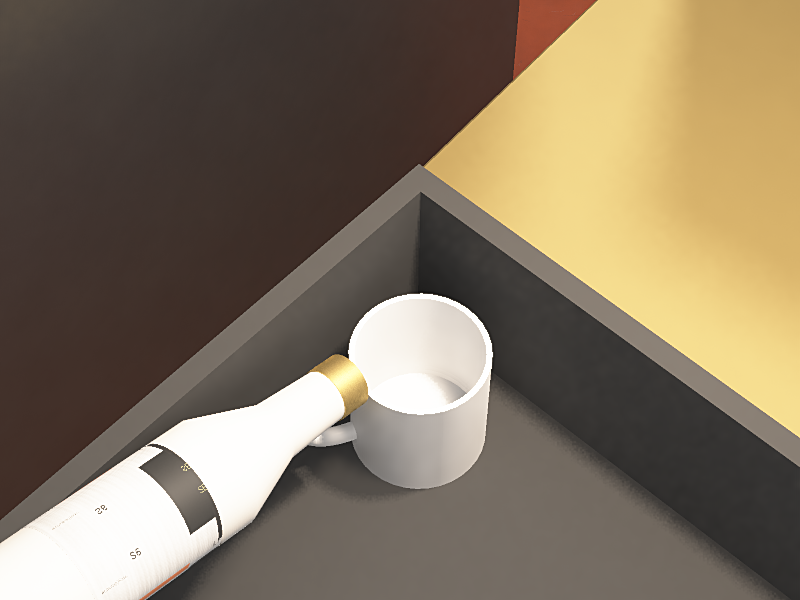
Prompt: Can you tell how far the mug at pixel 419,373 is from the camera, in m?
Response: 1.060 metres.

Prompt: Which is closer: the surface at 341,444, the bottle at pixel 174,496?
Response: The bottle at pixel 174,496.

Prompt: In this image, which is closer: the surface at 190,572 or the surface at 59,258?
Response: The surface at 190,572.

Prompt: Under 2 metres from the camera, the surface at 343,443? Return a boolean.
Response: True

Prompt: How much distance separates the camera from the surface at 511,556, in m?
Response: 0.999 metres.

